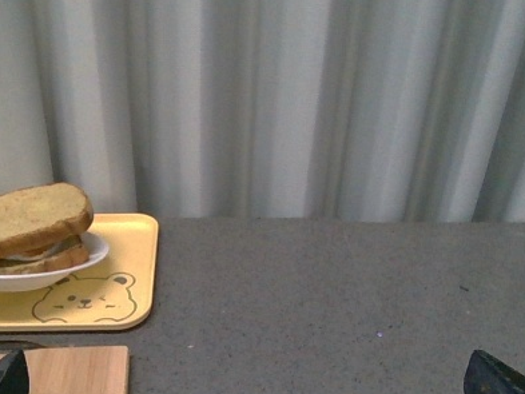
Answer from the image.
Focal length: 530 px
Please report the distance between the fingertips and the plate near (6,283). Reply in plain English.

I'd put it at 17.4 inches.

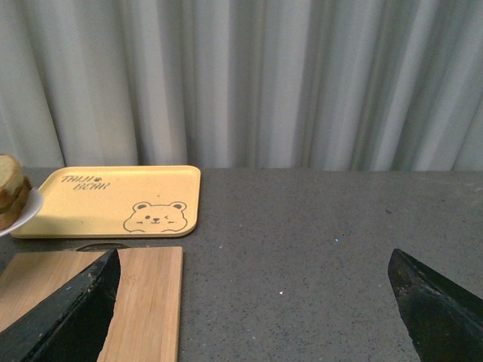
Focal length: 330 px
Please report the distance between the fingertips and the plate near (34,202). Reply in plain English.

I'd put it at 15.4 inches.

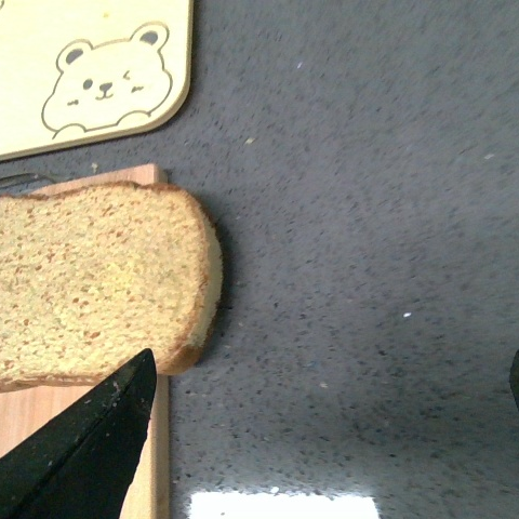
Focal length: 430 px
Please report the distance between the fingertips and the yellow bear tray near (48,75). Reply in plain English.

I'd put it at 13.7 inches.

